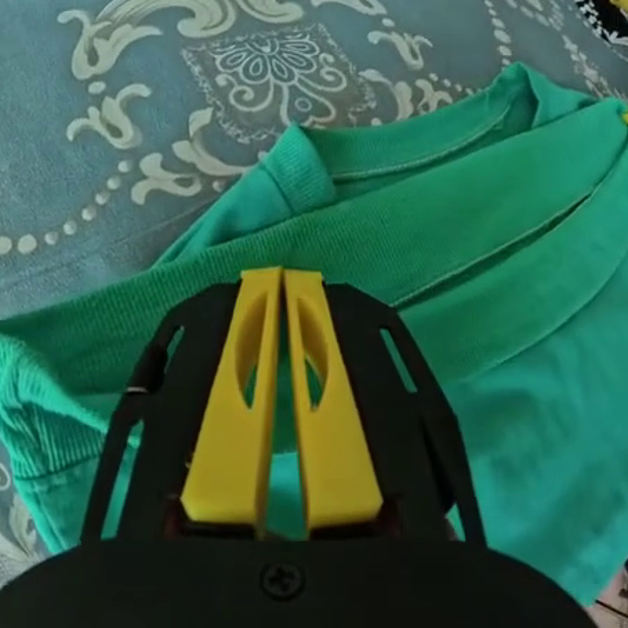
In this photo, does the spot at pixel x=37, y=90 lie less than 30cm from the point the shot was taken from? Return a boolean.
True
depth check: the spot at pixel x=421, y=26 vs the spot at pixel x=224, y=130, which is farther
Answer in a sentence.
In terms of distance to the camera, between the spot at pixel x=421, y=26 and the spot at pixel x=224, y=130 the larger belongs to the spot at pixel x=421, y=26.
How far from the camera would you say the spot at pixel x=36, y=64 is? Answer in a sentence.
Seen from the camera, the spot at pixel x=36, y=64 lies at a depth of 17cm.
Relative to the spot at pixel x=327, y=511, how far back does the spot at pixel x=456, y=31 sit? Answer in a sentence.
In this image, the spot at pixel x=456, y=31 is behind the spot at pixel x=327, y=511 by roughly 21cm.
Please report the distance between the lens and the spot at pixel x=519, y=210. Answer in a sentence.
The picture puts the spot at pixel x=519, y=210 at a depth of 25cm.
